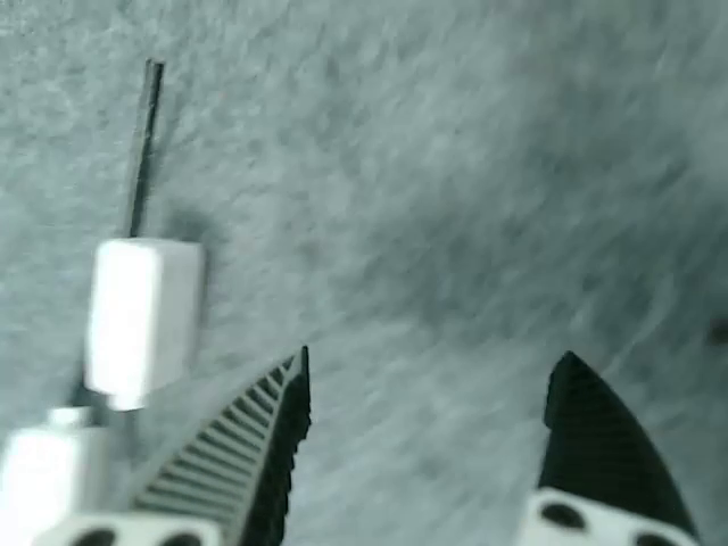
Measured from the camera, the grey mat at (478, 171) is 16 centimetres away.
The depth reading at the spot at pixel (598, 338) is 15 centimetres.
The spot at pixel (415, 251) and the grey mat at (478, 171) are 3 centimetres apart.
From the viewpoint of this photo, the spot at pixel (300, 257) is 18 centimetres away.
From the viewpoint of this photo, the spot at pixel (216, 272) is 18 centimetres away.
